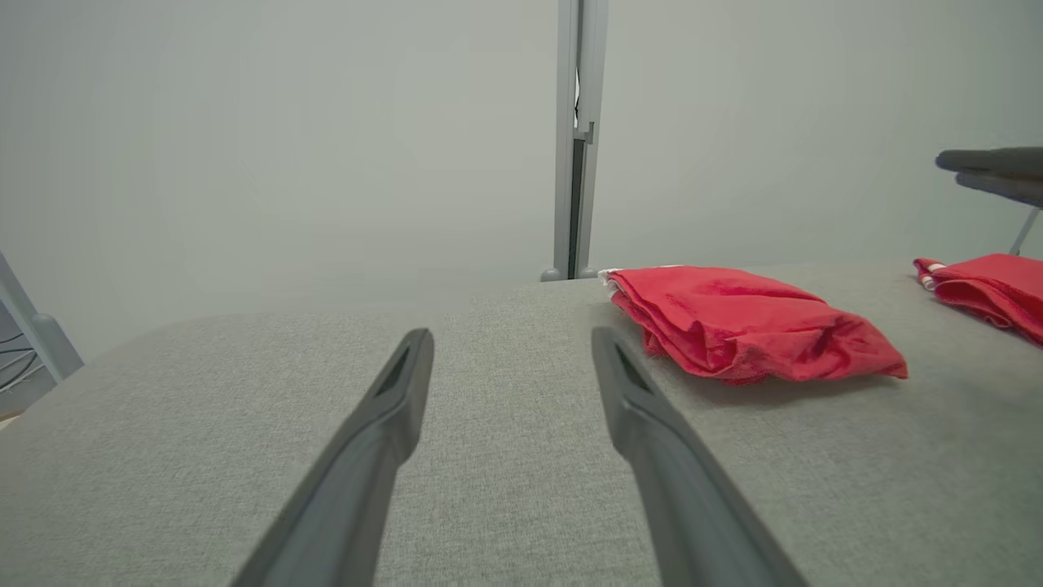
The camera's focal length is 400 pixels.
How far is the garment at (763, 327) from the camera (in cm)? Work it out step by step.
Actual size ≈ 16.2 cm
Opposite edges: (634, 321), (881, 334)
Size in the image = sqrt((881 - 634)^2 + (334 - 321)^2) = 247 px
Depth = focal length * actual size / size in the image = 400 * 16.2 / 247 = 26.2 cm
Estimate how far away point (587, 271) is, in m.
0.806
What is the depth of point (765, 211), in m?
0.784
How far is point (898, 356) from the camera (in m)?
0.259
